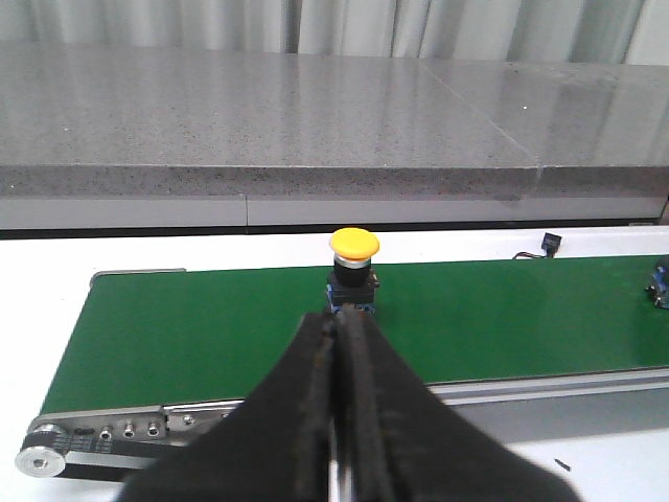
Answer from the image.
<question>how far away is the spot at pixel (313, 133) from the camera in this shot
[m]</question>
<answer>Roughly 0.719 meters.</answer>
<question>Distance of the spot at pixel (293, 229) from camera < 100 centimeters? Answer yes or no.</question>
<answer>Yes.</answer>
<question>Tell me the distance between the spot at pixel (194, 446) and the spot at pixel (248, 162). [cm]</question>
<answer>Roughly 56.9 centimeters.</answer>
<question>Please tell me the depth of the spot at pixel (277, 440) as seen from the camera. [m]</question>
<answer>Roughly 0.065 meters.</answer>
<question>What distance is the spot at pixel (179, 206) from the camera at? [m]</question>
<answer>Roughly 0.633 meters.</answer>
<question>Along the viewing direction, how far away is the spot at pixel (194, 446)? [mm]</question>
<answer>Roughly 63 millimeters.</answer>
